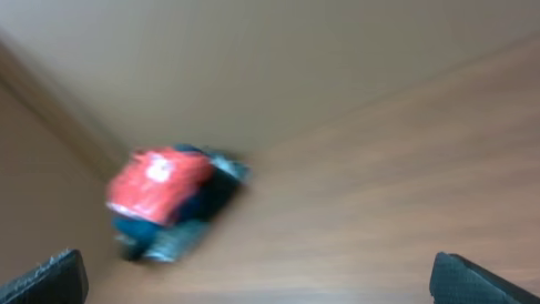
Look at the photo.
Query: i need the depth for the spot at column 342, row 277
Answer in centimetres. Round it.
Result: roughly 37 centimetres
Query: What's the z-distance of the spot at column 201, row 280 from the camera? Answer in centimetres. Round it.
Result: roughly 56 centimetres
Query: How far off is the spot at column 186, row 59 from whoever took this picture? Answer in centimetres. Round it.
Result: roughly 75 centimetres
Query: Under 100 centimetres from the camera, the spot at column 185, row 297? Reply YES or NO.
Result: YES
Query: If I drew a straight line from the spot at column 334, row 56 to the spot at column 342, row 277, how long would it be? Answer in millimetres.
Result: roughly 386 millimetres
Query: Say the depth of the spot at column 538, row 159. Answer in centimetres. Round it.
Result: roughly 33 centimetres
